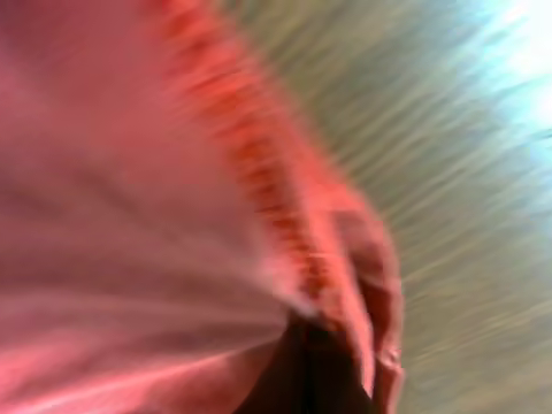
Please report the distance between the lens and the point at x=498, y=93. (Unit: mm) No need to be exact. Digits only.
57

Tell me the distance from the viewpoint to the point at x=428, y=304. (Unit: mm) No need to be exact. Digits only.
93

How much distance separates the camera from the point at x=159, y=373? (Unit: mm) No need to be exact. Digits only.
112

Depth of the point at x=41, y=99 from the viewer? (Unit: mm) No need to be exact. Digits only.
60

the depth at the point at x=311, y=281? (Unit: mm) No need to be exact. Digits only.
84

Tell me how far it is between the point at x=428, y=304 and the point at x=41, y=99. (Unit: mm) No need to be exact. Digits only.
92

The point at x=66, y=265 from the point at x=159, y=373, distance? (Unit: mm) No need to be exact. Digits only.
46

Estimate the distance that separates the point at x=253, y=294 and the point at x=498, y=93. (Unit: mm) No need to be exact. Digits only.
64

